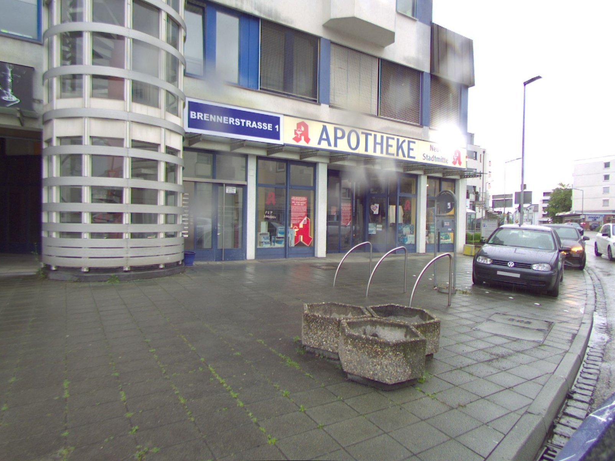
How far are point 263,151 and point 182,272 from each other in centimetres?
453

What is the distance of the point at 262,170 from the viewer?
13941 mm

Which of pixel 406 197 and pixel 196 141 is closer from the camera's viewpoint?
pixel 196 141

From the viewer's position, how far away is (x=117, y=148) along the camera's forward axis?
725 centimetres

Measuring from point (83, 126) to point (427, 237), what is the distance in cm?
1258

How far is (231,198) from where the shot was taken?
494 inches

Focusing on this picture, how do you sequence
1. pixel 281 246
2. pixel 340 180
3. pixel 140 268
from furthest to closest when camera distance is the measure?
pixel 340 180
pixel 281 246
pixel 140 268

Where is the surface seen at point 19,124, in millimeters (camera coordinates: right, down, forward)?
(-6221, -2209, 8037)

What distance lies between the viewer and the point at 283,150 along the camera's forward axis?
38.2ft

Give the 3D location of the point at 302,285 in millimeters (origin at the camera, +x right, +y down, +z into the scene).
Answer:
(-102, 1051, 7645)

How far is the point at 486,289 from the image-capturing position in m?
8.38

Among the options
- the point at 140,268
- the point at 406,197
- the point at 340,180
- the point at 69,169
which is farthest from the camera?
the point at 340,180

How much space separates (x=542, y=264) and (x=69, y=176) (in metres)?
10.7

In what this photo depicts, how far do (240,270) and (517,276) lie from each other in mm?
6107

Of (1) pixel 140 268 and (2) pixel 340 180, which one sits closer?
(1) pixel 140 268

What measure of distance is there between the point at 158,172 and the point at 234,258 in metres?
3.85

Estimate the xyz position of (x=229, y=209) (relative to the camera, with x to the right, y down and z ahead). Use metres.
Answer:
(-2.59, -0.68, 12.53)

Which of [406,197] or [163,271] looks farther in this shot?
[406,197]

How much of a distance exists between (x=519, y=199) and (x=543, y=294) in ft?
42.4

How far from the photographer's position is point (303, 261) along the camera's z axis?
1114 centimetres

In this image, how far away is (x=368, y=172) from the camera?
15.3 m

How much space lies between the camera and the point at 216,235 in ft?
35.2

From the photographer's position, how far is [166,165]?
9726 millimetres
